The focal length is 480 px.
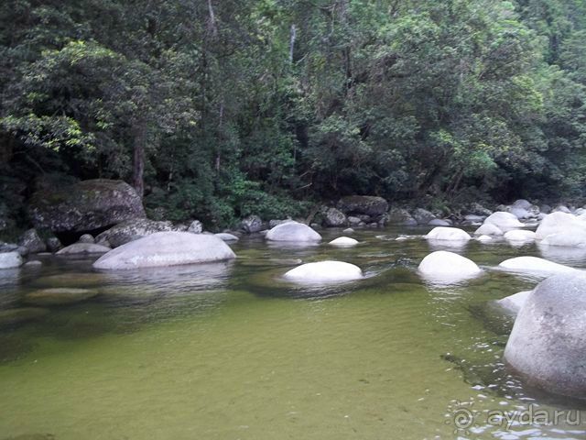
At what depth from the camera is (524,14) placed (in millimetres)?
39844

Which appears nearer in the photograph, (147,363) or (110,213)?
(147,363)

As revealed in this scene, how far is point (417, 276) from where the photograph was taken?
7.91m

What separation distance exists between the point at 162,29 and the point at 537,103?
1861cm

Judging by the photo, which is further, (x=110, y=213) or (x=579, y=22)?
(x=579, y=22)

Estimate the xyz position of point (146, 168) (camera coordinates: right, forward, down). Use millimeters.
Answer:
(-4794, 15641, -1698)

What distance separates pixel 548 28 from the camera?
38094 millimetres

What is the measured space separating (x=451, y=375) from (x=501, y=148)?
18054mm

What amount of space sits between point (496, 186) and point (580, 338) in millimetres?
30155

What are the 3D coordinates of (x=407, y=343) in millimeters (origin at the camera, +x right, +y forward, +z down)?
(1108, 4594, 1187)

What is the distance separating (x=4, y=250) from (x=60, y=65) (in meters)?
4.34

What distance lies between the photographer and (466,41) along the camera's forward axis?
18125 mm

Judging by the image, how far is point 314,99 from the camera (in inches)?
761

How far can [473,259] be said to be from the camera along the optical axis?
9695 millimetres

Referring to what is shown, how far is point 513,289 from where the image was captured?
6.77m

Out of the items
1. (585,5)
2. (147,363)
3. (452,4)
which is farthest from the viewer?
(585,5)

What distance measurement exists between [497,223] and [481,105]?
563cm

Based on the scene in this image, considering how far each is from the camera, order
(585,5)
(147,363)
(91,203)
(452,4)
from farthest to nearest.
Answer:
(585,5) > (452,4) > (91,203) > (147,363)

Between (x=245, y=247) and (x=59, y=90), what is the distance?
18.6 feet

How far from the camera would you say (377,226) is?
62.6 ft

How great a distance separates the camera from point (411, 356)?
4.24 meters

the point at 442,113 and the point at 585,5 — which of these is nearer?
the point at 442,113

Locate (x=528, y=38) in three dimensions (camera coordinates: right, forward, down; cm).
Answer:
(1110, 2244, -856)
